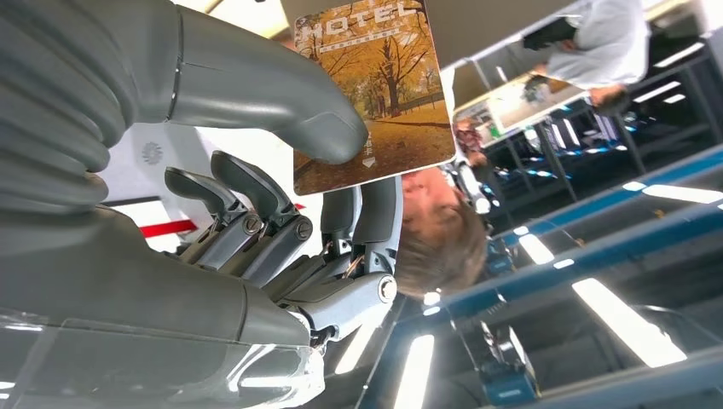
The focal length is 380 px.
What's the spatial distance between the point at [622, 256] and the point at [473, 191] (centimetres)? ~248.5 cm
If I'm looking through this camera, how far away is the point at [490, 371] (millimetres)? 2223 mm from the camera.
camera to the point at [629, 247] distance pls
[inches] Its depth is about 147.2 in.
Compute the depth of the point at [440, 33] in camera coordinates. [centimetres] 30.6 cm.
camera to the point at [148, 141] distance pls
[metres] About 1.478 m.
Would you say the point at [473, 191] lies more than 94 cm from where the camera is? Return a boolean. True
